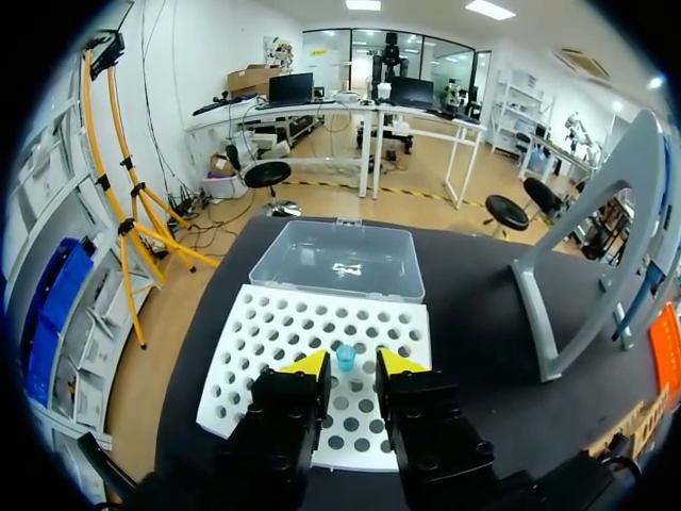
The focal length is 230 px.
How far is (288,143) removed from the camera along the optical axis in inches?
94.67

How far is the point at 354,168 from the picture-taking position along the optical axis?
6.997 feet

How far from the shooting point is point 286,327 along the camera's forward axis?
0.13 m

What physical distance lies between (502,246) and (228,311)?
1.213 feet

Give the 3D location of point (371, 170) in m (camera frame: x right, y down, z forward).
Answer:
(0.195, -0.926, 2.047)

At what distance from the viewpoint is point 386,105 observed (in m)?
1.24

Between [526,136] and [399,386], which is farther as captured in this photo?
[526,136]

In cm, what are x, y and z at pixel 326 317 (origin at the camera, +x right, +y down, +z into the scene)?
(-1.5, 3.1, 13.4)

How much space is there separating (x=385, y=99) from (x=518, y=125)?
349.8cm

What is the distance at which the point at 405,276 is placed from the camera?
211 mm

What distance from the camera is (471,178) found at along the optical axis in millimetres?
2186

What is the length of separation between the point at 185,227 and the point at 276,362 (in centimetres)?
197.9

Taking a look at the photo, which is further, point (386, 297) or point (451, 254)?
point (451, 254)

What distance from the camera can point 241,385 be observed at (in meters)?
0.10

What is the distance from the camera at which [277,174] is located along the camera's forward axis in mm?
1285

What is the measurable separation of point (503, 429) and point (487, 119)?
16.379 ft

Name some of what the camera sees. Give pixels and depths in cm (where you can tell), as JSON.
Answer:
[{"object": "clear lidded case", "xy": [341, 259]}, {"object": "white holed tip rack", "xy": [271, 341], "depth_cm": 12.1}]
